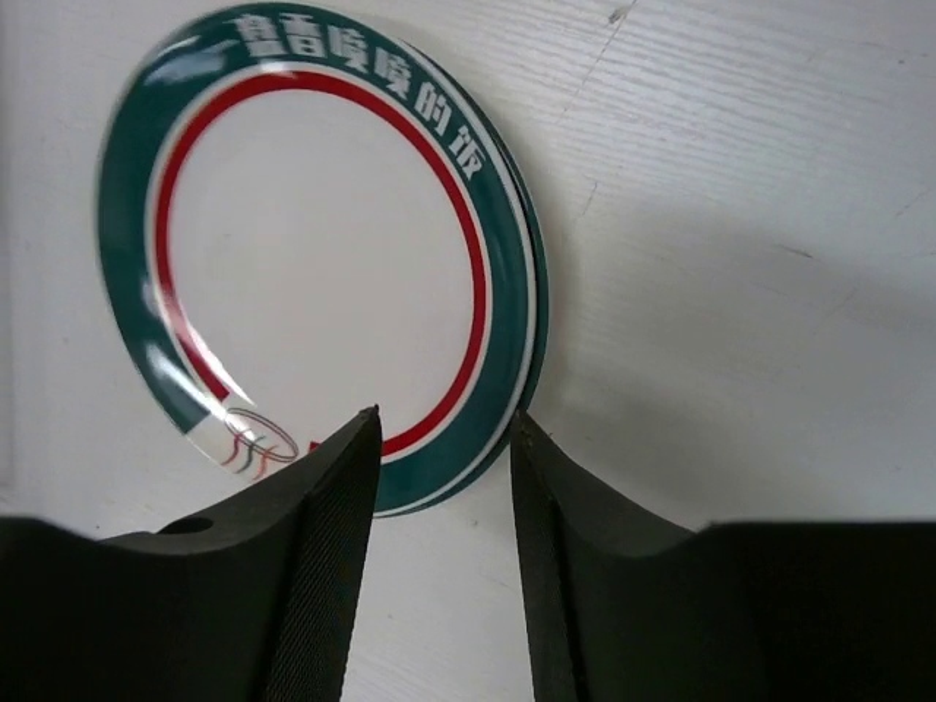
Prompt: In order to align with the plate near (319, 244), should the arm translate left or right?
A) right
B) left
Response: B

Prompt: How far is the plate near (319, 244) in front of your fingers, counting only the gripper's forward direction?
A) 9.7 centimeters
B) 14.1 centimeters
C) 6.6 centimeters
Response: A

